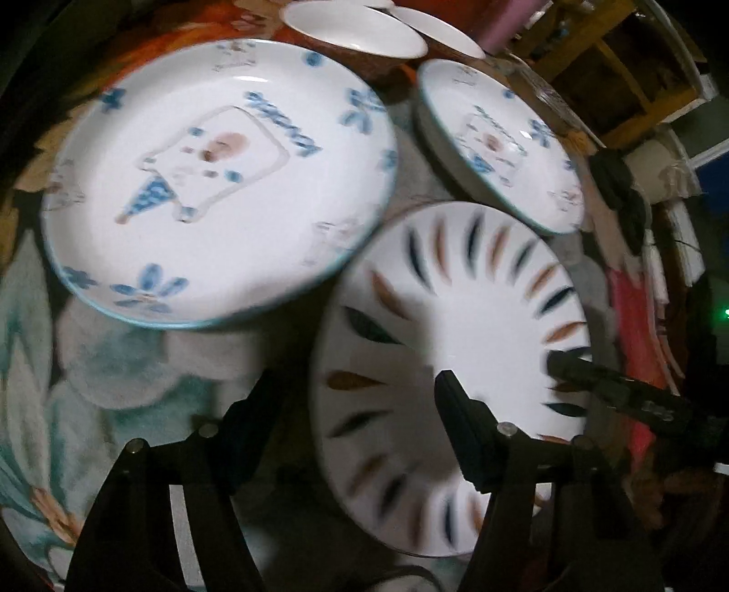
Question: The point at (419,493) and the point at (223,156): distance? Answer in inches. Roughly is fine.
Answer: 8

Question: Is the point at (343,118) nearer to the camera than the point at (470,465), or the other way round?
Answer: point at (470,465)

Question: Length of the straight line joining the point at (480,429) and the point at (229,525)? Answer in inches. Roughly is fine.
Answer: 3

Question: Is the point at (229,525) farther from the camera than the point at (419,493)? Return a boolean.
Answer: false

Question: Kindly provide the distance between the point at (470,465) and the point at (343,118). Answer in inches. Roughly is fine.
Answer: 7

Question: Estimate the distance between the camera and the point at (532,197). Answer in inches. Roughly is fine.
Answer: 8

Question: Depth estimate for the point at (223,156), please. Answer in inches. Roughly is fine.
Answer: 5

